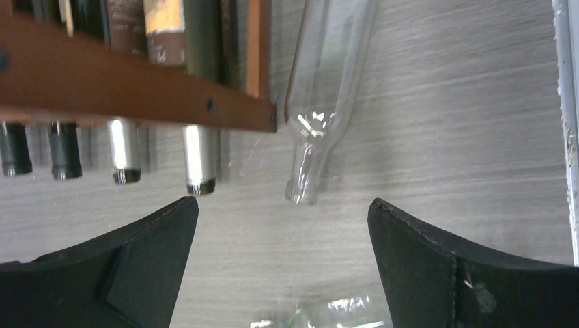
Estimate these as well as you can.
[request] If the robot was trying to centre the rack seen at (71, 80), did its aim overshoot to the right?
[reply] yes
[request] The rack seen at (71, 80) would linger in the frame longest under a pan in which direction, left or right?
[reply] left
